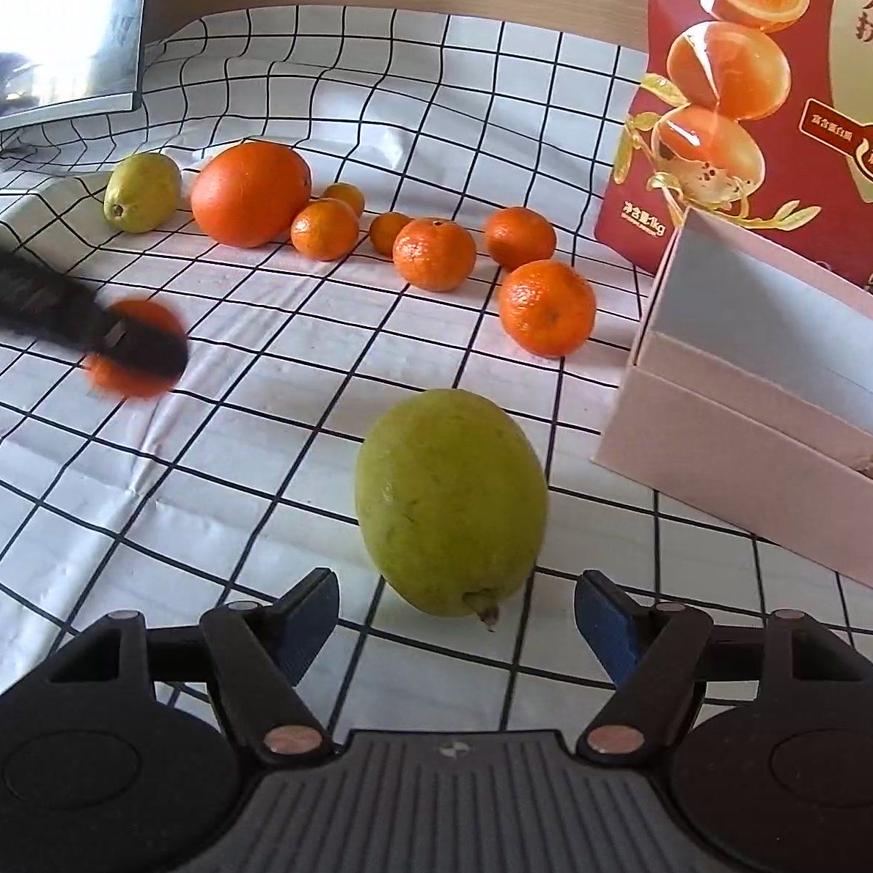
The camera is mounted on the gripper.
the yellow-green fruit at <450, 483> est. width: 2.1 in
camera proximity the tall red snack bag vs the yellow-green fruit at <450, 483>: The yellow-green fruit
